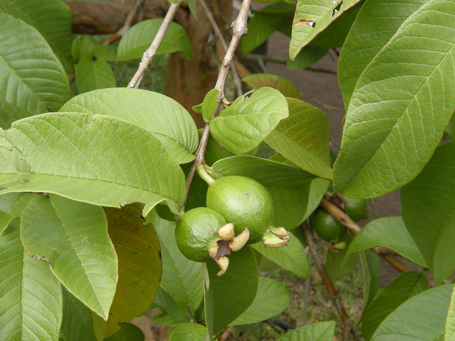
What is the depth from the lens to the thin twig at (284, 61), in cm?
120.0
